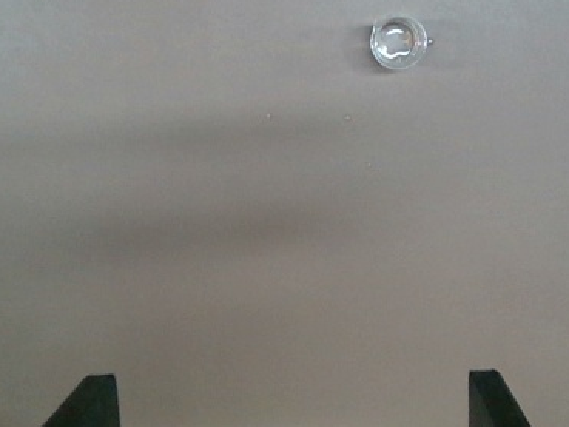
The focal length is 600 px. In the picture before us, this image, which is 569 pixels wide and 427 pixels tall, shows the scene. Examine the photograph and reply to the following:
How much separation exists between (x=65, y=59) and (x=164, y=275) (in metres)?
0.252

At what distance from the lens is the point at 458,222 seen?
0.626m

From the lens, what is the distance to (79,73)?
624 mm

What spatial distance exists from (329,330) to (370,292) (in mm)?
66

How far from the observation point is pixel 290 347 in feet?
2.264

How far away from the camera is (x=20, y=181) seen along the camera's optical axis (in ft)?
2.190

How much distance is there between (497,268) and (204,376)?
1.160 feet

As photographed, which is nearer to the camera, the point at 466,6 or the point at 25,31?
the point at 466,6

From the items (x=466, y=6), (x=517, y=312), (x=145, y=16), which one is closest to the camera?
(x=466, y=6)

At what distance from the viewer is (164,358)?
0.711 m

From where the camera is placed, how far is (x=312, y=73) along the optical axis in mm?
597

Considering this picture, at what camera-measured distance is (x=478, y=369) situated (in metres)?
0.672

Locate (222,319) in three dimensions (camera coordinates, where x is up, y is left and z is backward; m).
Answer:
(-0.118, 0.068, -0.689)

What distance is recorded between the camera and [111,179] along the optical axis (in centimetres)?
65.5

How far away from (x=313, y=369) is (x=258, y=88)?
0.322m

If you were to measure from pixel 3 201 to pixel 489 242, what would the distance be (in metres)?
0.529

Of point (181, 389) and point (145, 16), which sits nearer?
point (145, 16)

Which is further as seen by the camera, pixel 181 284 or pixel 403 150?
pixel 181 284

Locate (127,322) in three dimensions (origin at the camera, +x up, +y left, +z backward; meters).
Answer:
(-0.122, 0.176, -0.703)

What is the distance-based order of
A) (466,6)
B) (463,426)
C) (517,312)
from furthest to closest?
(463,426)
(517,312)
(466,6)

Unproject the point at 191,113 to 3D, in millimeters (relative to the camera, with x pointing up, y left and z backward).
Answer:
(105, 95, -623)

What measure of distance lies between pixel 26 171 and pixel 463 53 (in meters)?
0.477

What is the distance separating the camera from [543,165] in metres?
0.598
